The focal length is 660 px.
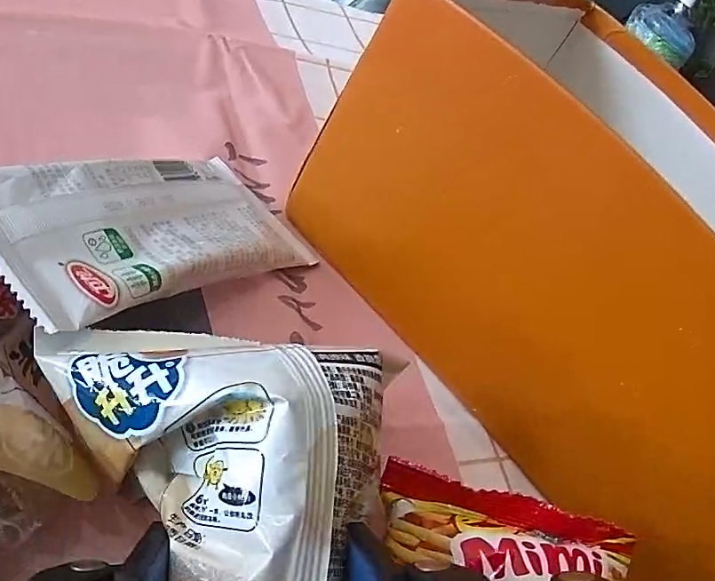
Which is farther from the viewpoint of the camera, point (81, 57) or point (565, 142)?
point (81, 57)

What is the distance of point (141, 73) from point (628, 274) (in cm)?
23.9

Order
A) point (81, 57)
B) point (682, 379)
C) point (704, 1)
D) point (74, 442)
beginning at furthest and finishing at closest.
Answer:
point (704, 1) > point (81, 57) > point (682, 379) > point (74, 442)

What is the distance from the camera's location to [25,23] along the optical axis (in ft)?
0.963

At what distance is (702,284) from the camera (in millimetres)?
180

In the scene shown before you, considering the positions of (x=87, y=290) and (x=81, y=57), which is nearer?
(x=87, y=290)

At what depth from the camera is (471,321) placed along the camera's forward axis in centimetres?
23.9

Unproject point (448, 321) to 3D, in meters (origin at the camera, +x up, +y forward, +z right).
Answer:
(-0.011, 0.245, 0.034)

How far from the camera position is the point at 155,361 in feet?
0.436

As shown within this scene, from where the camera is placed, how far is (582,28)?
1.201 feet

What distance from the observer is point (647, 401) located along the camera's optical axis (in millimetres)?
204

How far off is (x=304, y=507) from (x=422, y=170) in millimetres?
141

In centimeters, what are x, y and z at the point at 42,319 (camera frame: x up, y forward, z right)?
(-0.5, 14.3, -7.4)

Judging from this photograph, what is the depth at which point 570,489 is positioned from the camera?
0.766 feet

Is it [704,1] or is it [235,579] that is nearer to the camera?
[235,579]

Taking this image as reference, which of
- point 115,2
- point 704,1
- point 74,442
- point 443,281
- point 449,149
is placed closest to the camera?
point 74,442

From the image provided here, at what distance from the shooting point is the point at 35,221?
16.5cm

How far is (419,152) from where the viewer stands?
0.227 metres

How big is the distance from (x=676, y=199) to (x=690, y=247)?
0.015 meters

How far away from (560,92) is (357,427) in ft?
0.395

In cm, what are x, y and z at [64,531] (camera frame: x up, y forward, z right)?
(-6.2, 15.1, -7.5)

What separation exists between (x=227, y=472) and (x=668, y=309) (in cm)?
14.3

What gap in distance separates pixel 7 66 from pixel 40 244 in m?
0.160
